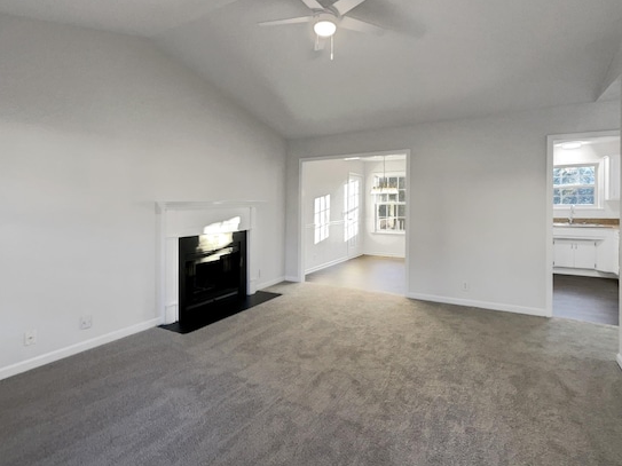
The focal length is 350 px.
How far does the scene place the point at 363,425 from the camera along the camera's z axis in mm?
2169

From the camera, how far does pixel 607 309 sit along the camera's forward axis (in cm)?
455

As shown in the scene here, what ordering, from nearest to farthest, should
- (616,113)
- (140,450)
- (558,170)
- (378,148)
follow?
1. (140,450)
2. (616,113)
3. (378,148)
4. (558,170)

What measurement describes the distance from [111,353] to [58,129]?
2026mm

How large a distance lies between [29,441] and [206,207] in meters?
2.82

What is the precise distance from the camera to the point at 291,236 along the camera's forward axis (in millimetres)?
6110

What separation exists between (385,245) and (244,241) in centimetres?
520

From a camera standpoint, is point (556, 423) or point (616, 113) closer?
point (556, 423)

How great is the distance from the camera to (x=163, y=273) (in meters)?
3.94

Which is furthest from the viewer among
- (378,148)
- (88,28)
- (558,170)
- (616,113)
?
(558,170)

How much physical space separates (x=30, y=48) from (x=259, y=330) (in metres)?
3.21

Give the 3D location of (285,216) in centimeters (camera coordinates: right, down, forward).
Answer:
(-44, -28, 613)

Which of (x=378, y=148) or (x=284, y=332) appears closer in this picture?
(x=284, y=332)

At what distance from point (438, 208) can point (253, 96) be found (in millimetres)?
2932

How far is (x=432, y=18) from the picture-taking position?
299cm

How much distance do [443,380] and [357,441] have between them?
1032 millimetres

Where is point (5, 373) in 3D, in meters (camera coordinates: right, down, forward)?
(-2.38, 1.10, 2.75)

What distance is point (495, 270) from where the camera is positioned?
14.8ft

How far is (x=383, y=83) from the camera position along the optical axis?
404 centimetres

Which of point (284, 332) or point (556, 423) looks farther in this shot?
point (284, 332)

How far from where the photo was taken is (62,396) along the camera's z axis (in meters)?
2.51

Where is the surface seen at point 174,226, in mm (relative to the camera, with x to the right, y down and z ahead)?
(-1552, -79, 4009)

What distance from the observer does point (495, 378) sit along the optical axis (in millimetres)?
2761
